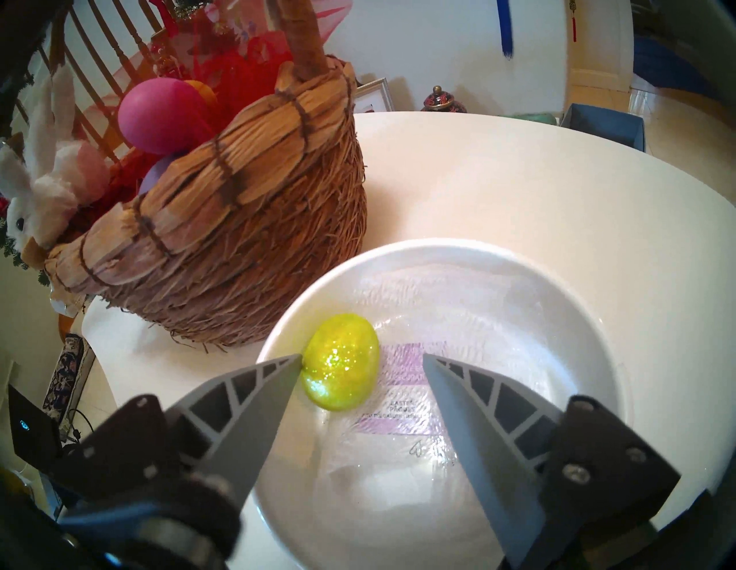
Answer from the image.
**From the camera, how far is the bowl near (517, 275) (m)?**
0.112 metres

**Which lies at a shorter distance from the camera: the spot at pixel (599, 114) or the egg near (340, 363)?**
The egg near (340, 363)

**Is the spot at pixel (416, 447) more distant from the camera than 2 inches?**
Yep

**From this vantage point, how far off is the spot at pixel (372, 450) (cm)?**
12.1 centimetres

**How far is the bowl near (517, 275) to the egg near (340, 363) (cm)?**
8.3 centimetres

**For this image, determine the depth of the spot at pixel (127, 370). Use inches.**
8.9 inches

